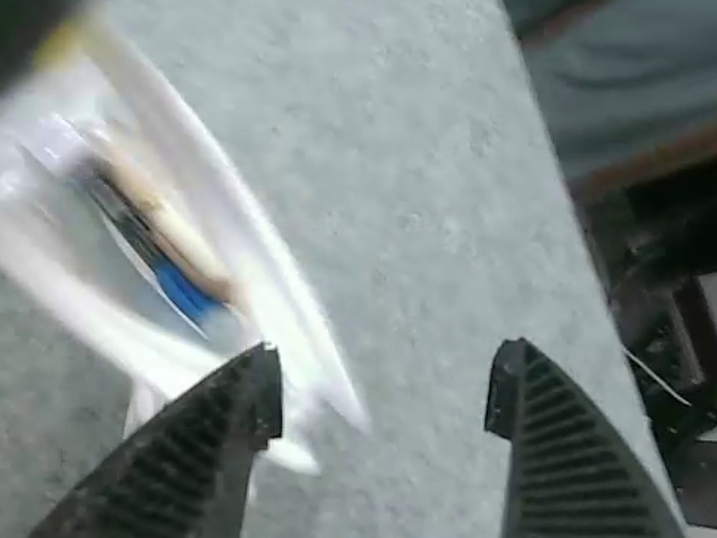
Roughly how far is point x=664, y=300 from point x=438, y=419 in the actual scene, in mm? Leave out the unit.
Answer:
1419
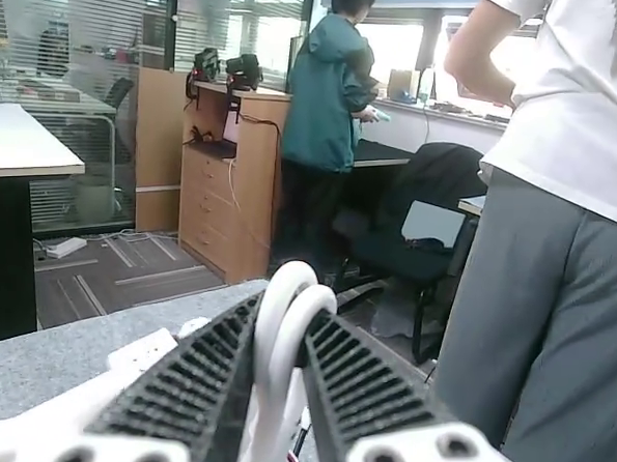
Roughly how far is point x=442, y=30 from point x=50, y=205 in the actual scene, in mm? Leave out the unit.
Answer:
2176
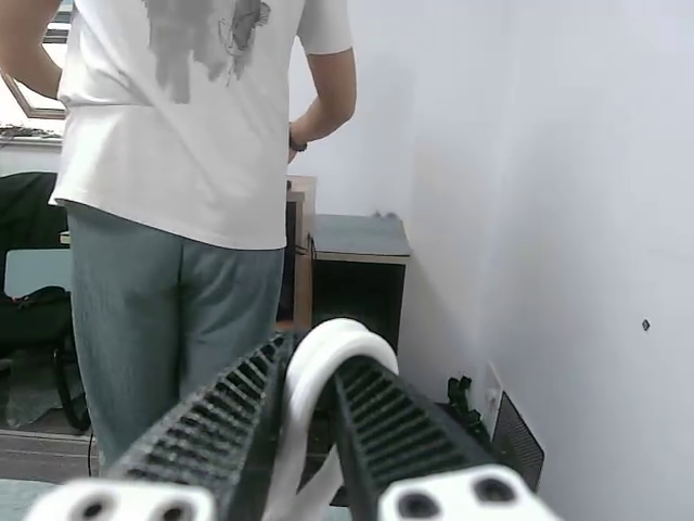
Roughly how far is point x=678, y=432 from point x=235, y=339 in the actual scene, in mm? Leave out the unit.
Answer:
698
